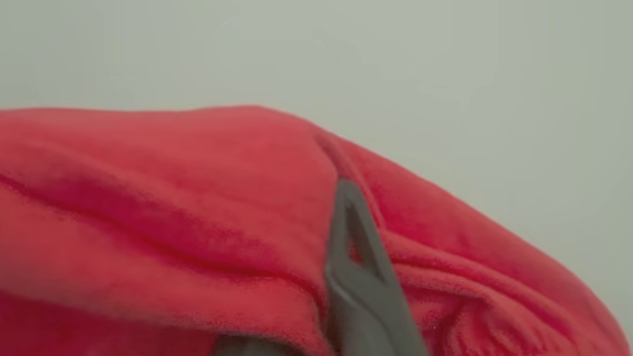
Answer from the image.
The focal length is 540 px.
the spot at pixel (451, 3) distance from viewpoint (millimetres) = 523
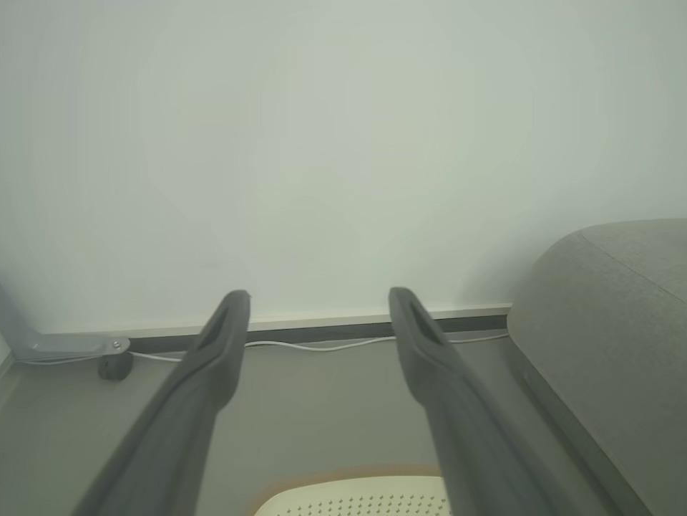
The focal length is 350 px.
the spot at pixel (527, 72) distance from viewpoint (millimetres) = 564
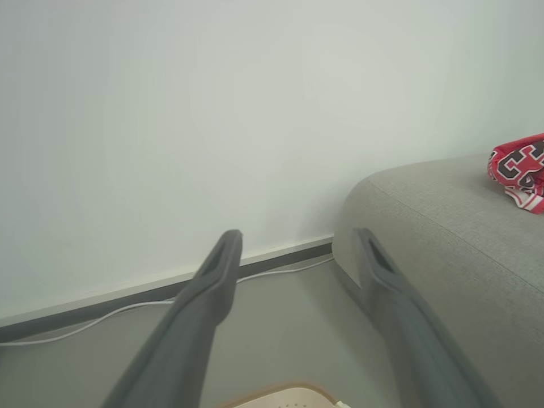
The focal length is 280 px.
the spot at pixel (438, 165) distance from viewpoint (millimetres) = 596
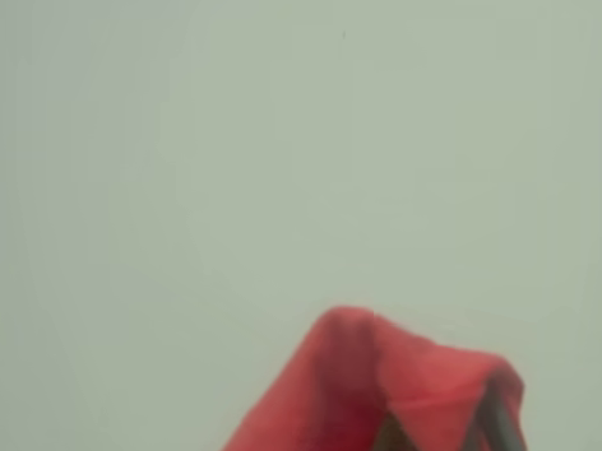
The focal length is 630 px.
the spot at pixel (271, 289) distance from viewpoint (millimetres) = 611
